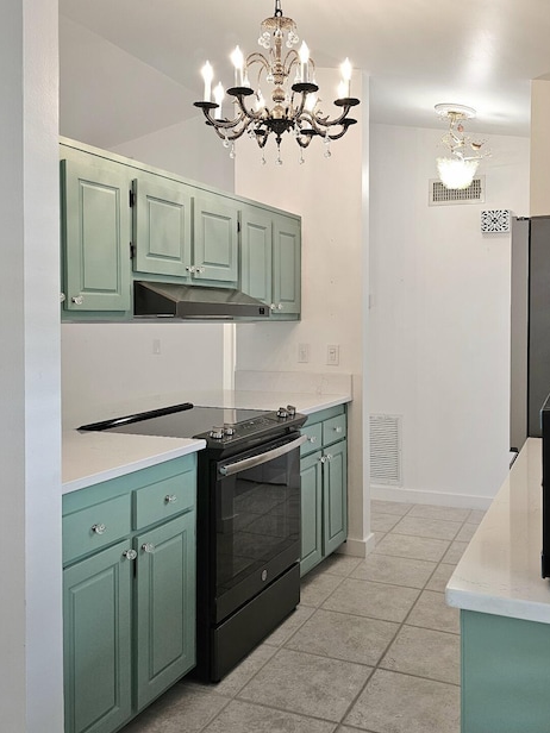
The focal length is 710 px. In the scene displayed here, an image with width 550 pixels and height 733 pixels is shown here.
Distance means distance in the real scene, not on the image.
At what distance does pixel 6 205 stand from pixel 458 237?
12.7 feet

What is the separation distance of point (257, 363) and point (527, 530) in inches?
111

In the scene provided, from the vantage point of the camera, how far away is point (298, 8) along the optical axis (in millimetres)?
3051

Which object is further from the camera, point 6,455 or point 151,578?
point 151,578

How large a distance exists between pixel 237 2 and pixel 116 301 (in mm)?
1447

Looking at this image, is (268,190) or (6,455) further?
(268,190)

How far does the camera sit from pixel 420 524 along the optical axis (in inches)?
188

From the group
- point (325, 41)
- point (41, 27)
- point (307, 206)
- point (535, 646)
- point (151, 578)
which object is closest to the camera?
point (535, 646)

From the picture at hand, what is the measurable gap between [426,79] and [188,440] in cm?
246

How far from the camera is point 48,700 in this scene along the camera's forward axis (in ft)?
6.01

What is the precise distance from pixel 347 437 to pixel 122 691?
215cm

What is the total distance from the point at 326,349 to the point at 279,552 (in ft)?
4.55

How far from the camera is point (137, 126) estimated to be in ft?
17.1

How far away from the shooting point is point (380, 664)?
2.84 m

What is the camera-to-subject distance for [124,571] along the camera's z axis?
7.33 feet

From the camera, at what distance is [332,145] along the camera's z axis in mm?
3998

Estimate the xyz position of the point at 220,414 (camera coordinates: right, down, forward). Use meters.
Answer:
(-0.25, 0.23, 3.37)

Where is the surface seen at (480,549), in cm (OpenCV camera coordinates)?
(43, 39, 150)

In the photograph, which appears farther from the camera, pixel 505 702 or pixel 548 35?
pixel 548 35

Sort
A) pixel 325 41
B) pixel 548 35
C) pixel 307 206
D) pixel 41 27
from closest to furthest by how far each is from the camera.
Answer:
pixel 41 27
pixel 548 35
pixel 325 41
pixel 307 206

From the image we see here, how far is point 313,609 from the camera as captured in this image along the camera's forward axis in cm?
339

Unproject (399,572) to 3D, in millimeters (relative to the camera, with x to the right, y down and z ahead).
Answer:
(675, 1117, 3861)

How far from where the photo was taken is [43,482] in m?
1.80
